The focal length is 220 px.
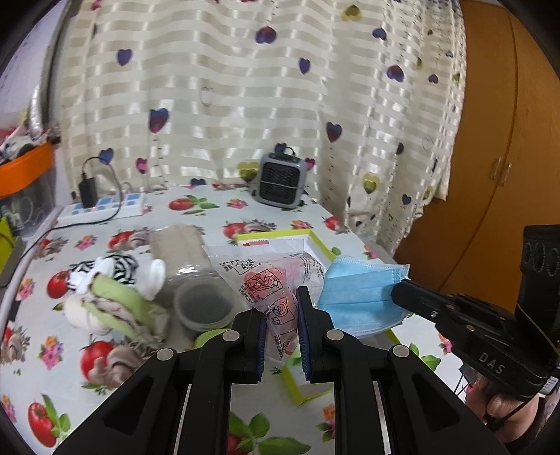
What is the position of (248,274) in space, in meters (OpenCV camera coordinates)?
(-0.015, 0.018, 0.102)

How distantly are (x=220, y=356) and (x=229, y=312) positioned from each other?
0.514ft

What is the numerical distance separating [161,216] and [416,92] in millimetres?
1004

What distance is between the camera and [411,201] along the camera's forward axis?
0.800 metres

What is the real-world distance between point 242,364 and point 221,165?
1.927ft

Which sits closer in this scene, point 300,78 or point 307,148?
point 300,78

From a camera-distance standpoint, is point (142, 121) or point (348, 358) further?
point (142, 121)

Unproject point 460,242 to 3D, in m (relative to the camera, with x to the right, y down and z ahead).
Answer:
(0.805, 0.018, 0.712)

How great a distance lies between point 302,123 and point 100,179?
61.2 cm

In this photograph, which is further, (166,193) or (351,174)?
(351,174)

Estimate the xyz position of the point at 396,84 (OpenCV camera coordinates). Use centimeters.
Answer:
(38.9, -51.1, 50.4)

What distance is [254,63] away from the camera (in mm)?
436

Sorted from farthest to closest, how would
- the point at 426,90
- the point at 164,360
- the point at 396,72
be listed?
the point at 426,90 > the point at 396,72 > the point at 164,360

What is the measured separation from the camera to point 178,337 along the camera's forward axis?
22.9 centimetres

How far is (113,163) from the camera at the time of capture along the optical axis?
0.427 metres

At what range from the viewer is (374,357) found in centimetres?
6.7

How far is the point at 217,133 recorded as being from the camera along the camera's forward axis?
50.9 centimetres

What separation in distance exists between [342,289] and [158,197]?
52.7 cm

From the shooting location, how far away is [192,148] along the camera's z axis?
1.652 ft

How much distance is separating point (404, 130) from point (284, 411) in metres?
0.972

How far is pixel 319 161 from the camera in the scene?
2.238ft

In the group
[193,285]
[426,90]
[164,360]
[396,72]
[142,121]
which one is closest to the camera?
[164,360]

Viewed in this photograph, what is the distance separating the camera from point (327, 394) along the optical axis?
198 mm
